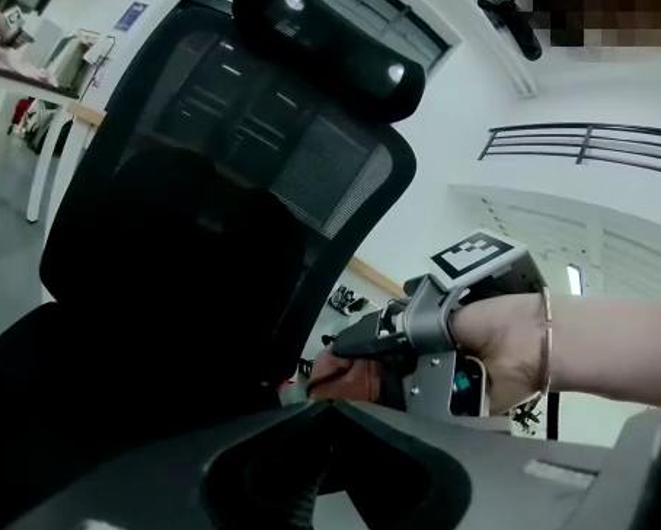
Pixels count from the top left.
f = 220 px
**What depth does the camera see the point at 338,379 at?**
0.187 m.

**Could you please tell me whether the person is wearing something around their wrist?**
Yes, there is a thin bangle around the wrist.

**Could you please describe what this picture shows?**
The picture shows a tilted view of a bright indoor space with a black mesh-backed office chair on the left and a person's hand holding a grey handheld device with a black-and-white square marker on the right.

